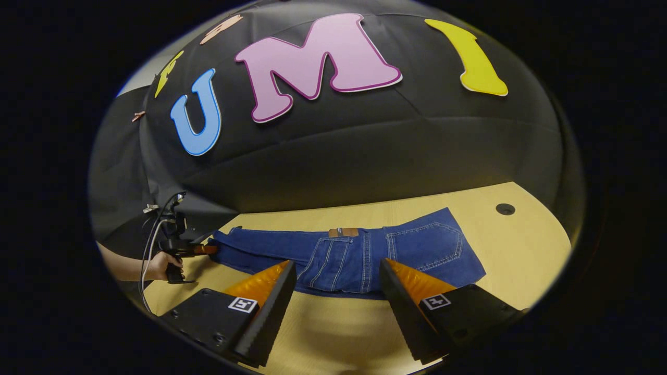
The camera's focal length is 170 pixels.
The point at <453, 231> is at a depth of 22.7 centimeters.
The camera sees the point at <418, 235> at a depth of 25.8 centimeters.
The camera's distance to the point at <256, 253> is greater than its distance to the point at <437, 247> by 13.2 centimeters.
Measured from the camera, the point at <268, 278> is 10.8 centimeters away.
The camera sees the point at <443, 124> at a depth of 29.0 centimeters.
The distance from the camera to the point at <308, 69> is 27.4 centimeters.
